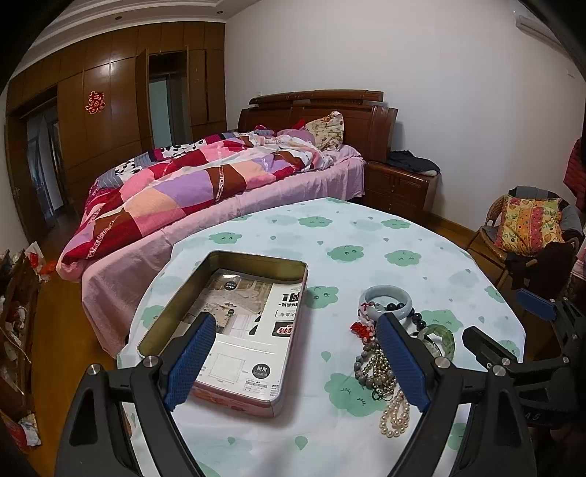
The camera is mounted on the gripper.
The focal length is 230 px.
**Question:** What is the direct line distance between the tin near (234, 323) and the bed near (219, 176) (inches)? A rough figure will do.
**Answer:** It's about 36 inches.

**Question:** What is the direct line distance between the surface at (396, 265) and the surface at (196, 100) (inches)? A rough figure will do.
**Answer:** It's about 142 inches.

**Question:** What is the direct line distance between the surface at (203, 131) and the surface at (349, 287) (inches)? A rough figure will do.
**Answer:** It's about 141 inches.

